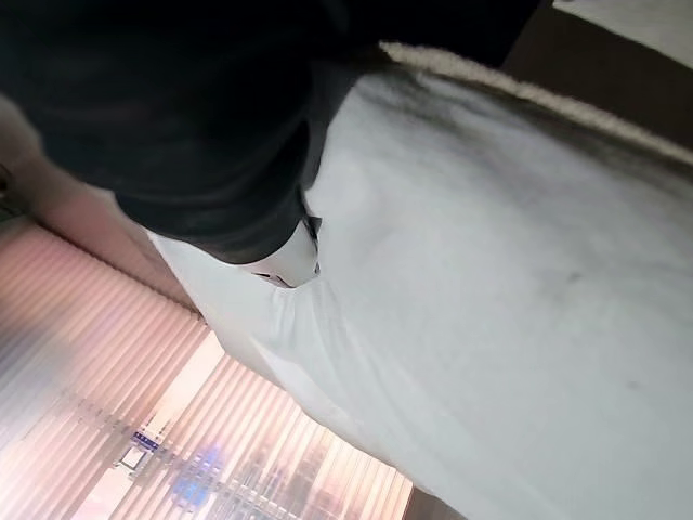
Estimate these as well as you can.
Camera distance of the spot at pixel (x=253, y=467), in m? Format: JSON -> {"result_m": 1.679}
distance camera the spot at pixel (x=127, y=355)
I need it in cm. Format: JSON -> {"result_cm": 174.3}
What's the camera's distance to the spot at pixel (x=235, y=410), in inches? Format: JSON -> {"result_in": 69.2}
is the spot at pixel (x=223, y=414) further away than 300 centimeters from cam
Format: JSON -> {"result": false}
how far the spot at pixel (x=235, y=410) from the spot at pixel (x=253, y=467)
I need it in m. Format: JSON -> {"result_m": 0.284}
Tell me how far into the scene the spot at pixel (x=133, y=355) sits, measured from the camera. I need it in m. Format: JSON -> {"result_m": 1.750}
